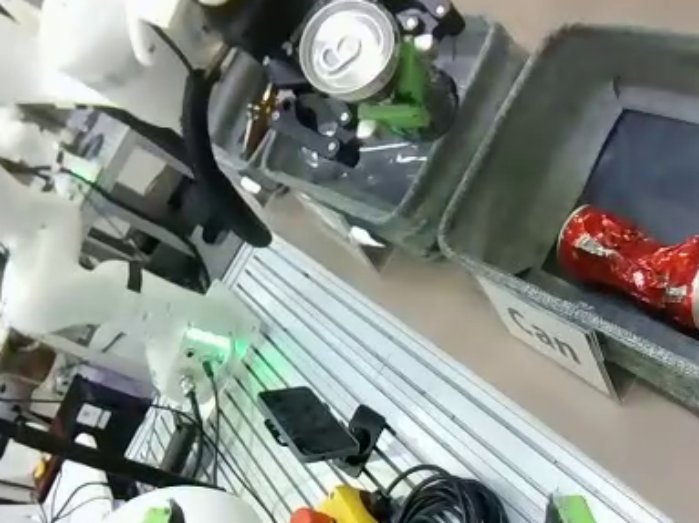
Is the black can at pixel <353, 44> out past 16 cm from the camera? Yes.
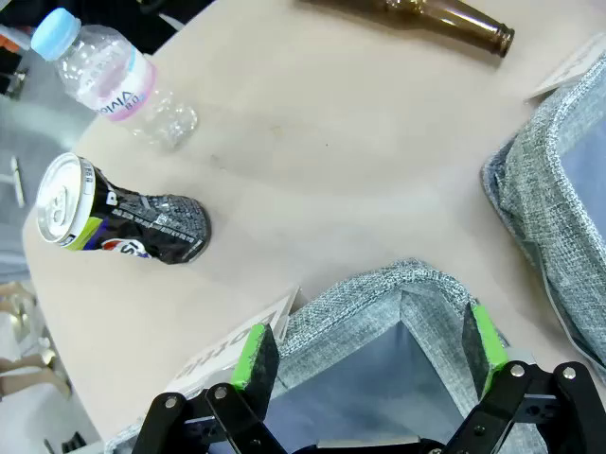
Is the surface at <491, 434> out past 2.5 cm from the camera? Yes.
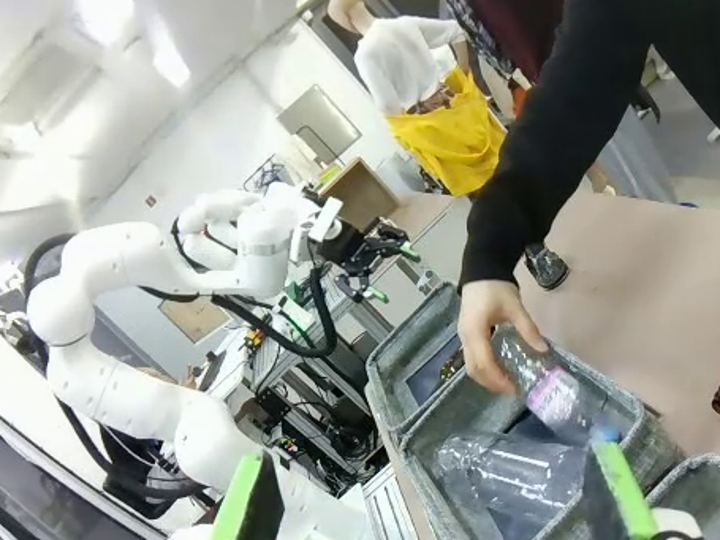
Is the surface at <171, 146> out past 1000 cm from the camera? No.
